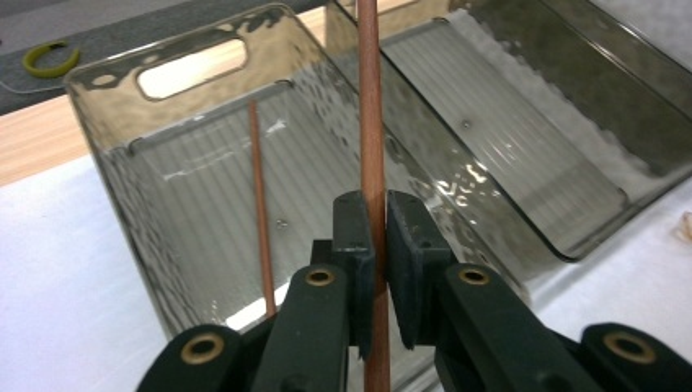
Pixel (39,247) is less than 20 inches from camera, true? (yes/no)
Yes
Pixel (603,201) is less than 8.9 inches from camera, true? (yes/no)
No
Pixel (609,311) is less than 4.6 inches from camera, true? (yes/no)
No
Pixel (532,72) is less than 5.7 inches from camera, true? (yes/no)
No
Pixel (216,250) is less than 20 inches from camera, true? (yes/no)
Yes
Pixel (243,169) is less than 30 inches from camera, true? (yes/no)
Yes
